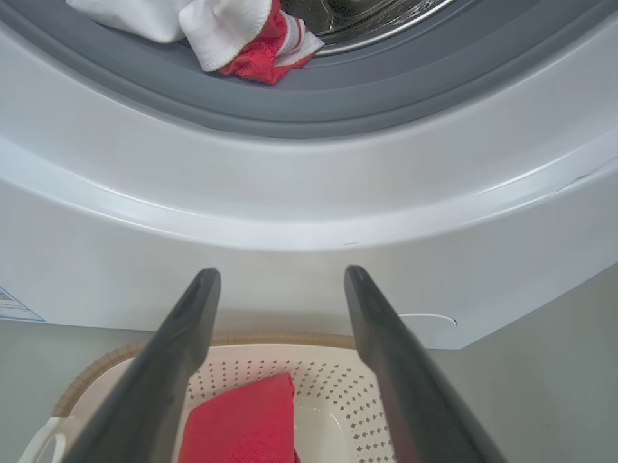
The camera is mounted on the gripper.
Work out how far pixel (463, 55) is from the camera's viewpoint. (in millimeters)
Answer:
140 millimetres
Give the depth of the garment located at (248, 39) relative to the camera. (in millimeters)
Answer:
160 millimetres
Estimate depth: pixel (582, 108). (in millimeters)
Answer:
159 millimetres
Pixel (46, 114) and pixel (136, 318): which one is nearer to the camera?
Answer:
pixel (46, 114)
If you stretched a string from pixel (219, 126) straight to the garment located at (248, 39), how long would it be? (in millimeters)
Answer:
48 millimetres
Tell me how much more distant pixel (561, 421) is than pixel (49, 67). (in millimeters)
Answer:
307 millimetres
